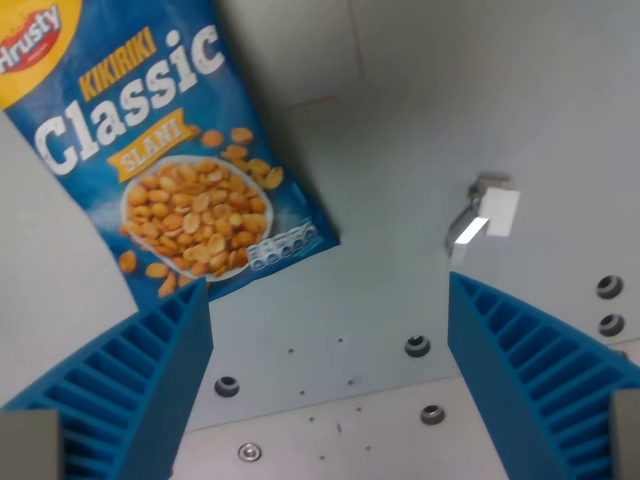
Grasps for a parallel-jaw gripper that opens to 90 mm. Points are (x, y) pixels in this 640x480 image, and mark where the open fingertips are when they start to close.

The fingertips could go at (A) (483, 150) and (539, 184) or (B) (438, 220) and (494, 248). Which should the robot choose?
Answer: B

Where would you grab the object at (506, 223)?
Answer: [[448, 206], [513, 235]]

